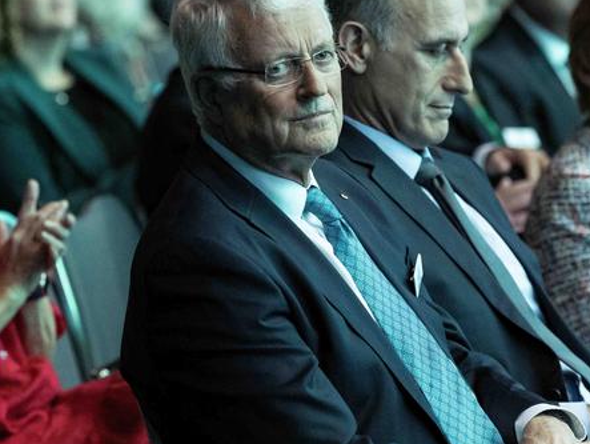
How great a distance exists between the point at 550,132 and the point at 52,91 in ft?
5.44

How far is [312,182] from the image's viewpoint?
5211 millimetres

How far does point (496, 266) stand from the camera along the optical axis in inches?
242

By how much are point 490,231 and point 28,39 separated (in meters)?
3.97

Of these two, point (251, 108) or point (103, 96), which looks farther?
point (103, 96)

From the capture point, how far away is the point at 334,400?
463cm

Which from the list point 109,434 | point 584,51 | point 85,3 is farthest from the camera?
point 85,3

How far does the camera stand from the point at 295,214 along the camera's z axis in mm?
5082

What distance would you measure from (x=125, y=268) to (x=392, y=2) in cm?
155

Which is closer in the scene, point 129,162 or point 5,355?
point 5,355

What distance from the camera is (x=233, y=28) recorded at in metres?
4.96

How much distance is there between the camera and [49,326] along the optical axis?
21.4ft

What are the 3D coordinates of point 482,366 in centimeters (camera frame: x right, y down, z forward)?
(34, 26, 557)

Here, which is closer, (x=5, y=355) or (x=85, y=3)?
(x=5, y=355)

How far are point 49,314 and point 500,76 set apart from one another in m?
3.49

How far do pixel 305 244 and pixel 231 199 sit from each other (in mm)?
144

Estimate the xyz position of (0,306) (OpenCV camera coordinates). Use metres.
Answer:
(-0.57, 0.16, 6.00)

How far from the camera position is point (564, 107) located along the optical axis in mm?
9811

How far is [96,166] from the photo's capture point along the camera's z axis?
9.88m

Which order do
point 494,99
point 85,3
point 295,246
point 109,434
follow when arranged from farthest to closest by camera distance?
point 85,3 > point 494,99 > point 109,434 > point 295,246

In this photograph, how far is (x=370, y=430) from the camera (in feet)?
16.0

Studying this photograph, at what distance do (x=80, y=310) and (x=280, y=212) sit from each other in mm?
2129

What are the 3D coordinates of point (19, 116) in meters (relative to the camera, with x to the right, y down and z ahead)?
(-0.85, -0.33, 9.61)
